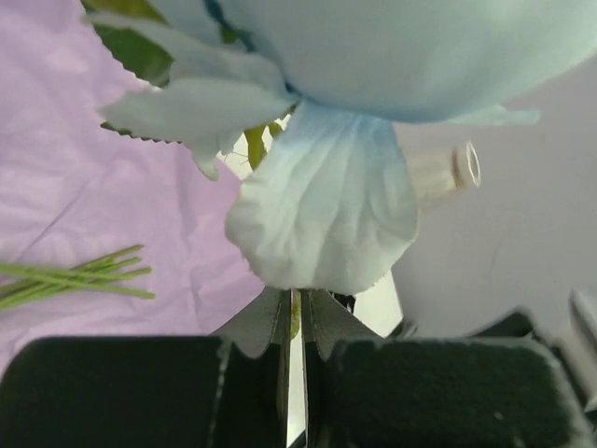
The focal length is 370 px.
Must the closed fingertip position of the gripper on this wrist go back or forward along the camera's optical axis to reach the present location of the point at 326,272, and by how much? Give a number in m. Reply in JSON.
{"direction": "back", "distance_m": 0.071}

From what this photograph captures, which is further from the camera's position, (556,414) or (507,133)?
(507,133)

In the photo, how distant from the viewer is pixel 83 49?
36.2 centimetres

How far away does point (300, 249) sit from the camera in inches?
3.07

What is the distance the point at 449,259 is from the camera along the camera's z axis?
812mm

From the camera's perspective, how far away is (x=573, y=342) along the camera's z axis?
26.5 centimetres

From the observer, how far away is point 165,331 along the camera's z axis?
403 millimetres

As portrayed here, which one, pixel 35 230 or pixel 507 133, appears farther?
pixel 507 133

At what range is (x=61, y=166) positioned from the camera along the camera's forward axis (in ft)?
1.129

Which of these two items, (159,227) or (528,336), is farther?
(159,227)

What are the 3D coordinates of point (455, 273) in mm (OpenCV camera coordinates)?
(345, 96, 812)

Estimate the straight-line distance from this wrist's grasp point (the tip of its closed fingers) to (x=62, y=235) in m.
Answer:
0.292

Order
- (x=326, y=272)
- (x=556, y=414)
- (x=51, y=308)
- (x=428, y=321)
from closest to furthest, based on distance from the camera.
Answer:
(x=556, y=414) < (x=326, y=272) < (x=51, y=308) < (x=428, y=321)

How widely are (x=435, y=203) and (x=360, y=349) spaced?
0.820 meters

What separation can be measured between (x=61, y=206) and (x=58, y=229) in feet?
0.070

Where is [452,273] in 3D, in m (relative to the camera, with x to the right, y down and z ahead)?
(0.341, 0.097, 0.816)

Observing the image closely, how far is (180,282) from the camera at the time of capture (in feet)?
1.395

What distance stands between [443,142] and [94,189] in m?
0.653

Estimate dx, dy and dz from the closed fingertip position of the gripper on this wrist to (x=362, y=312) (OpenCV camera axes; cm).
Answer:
(12.3, 14.5, 57.1)

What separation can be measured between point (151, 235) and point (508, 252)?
0.676m

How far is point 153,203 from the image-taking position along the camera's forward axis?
413mm

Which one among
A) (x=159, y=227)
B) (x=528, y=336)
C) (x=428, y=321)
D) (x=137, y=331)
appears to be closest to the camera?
(x=528, y=336)

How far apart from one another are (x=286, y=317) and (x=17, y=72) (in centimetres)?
37.5

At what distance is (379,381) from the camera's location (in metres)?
0.031

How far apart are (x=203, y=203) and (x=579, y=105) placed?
64.0cm

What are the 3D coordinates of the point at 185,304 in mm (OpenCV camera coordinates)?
(-134, 87, 425)

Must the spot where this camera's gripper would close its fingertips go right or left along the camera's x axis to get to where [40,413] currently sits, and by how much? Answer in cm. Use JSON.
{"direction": "left", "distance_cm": 1.9}
